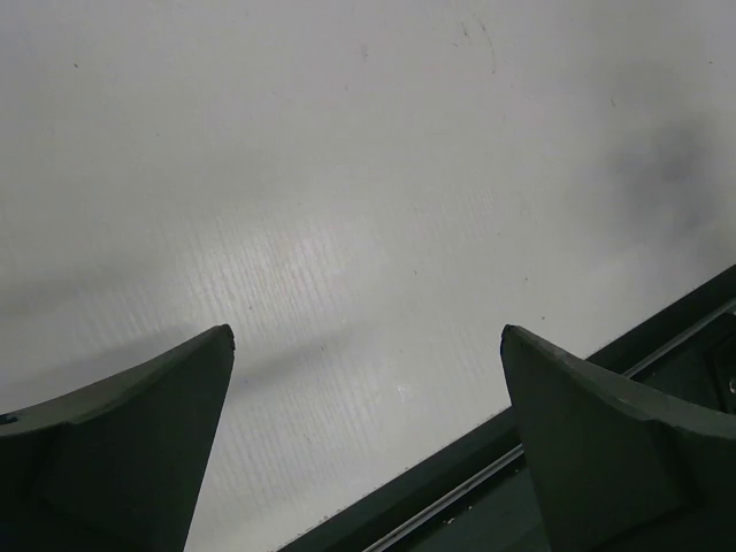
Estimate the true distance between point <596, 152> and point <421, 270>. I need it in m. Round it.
Somewhere around 0.18 m.

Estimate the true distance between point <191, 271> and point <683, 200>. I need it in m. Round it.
Somewhere around 0.40 m.

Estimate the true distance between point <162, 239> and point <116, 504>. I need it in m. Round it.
Somewhere around 0.14 m.

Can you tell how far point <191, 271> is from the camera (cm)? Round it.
Its depth is about 21 cm.

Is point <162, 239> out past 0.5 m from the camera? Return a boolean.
False

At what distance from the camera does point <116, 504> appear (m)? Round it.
I'd say 0.08 m.

